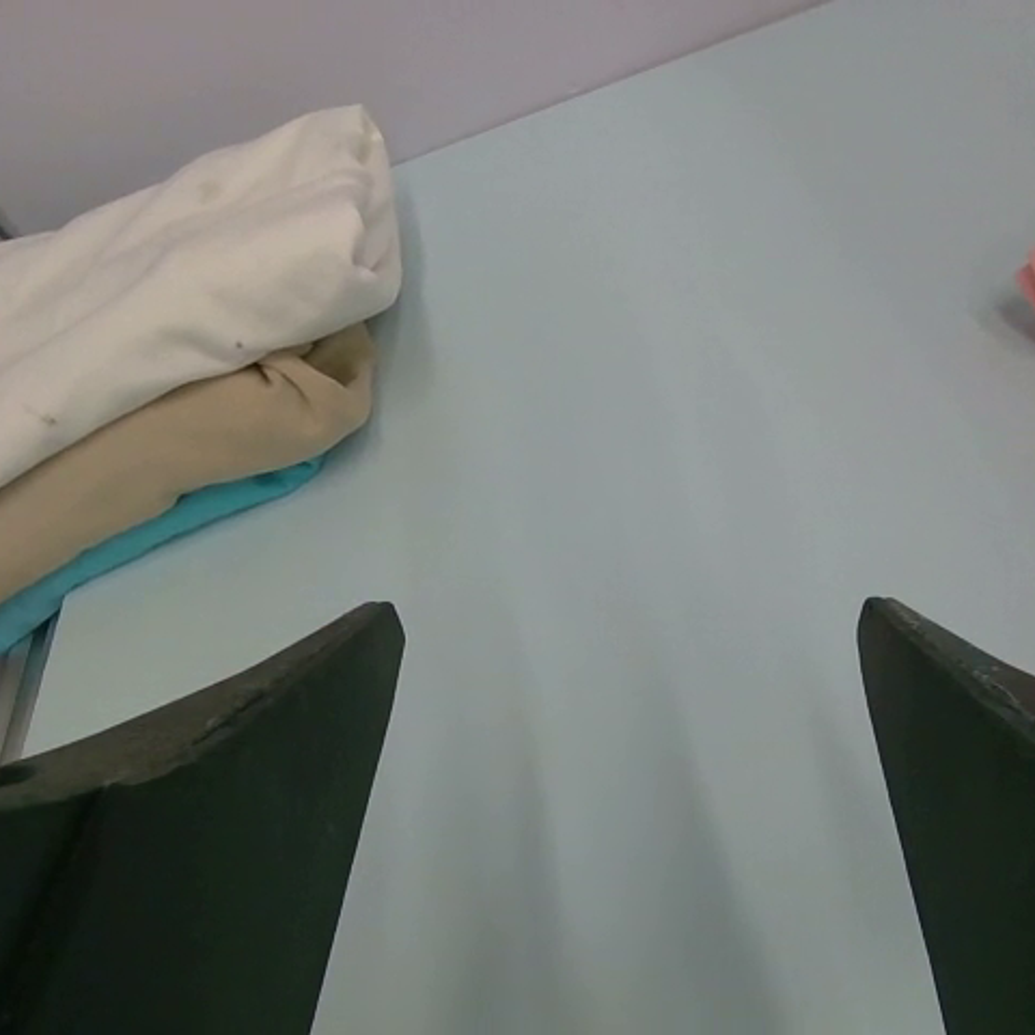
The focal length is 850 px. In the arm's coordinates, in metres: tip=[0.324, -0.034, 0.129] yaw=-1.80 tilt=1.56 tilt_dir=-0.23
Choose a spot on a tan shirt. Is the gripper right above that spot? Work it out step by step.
Tan shirt: pixel (154, 466)
Going straight down, the gripper lands at: (742, 839)
Gap right in the image: about -0.211 m
Gap up in the image: about 0.147 m
Image right, in the arm's axes = (cos(yaw), sin(yaw)) = (cos(-1.80), sin(-1.80)) = (-0.227, -0.974)
Image up, in the arm's axes = (-sin(yaw), cos(yaw)) = (0.974, -0.227)
Move = gap right * image right + gap up * image up = -0.211 * (-0.227, -0.974) + 0.147 * (0.974, -0.227) = (0.191, 0.172) m
New position = tip + move = (0.324, -0.034) + (0.191, 0.172) = (0.515, 0.138) m
Distance to move = sqrt(0.191^2 + 0.172^2) = 0.257 m
Lined up (within 0.02 m)? 0.257 >= 0.02, so no
